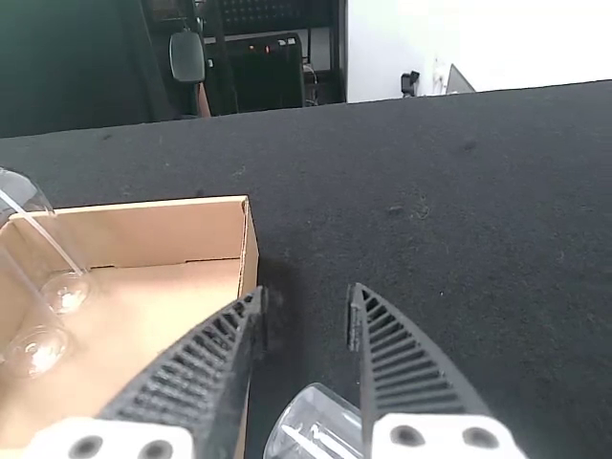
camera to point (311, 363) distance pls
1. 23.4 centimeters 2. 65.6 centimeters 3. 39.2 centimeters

1

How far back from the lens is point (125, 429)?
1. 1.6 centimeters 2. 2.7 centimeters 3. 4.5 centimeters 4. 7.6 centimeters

4

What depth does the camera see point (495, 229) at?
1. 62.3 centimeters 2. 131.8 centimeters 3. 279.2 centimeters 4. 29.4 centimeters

4

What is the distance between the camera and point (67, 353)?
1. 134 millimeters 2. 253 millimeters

2

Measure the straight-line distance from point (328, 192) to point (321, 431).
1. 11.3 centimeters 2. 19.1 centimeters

2

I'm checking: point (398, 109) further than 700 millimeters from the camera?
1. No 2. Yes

1

